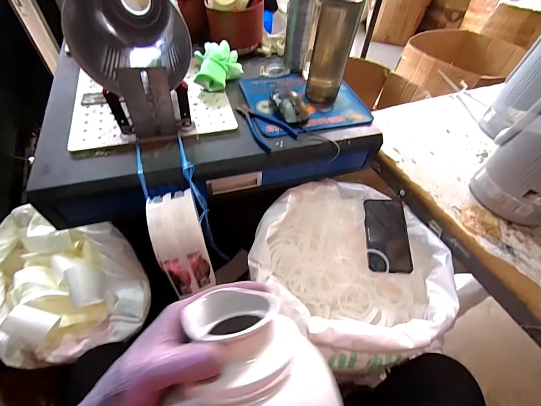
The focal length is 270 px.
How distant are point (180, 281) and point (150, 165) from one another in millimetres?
204

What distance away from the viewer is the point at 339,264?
0.575 metres

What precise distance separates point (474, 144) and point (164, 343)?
0.828 meters

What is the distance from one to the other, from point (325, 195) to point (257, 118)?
0.730 feet

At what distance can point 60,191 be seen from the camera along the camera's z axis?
16.95 inches

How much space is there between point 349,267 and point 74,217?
0.522m

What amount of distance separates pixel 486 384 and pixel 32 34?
5.138ft

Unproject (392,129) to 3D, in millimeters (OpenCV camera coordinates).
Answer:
(314, -189, 701)

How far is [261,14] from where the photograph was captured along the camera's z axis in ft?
2.210

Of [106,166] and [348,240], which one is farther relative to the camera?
[348,240]

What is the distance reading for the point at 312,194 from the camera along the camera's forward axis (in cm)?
61.0

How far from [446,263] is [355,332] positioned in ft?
0.729

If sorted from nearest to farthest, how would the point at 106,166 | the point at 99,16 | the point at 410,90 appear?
1. the point at 106,166
2. the point at 99,16
3. the point at 410,90

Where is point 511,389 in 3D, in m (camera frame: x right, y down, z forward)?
(0.580, 0.450, 0.657)

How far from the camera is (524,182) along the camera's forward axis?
49.3 centimetres

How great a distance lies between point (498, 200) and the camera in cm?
55.1

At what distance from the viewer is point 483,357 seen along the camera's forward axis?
698 mm

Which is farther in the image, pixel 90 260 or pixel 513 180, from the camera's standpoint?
pixel 90 260

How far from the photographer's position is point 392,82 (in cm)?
127.8

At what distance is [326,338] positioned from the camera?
464mm

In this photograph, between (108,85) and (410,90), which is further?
(410,90)

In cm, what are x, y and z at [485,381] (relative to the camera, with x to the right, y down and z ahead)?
(53.8, 44.8, 68.5)

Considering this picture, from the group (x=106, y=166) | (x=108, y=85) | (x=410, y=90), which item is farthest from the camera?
(x=410, y=90)
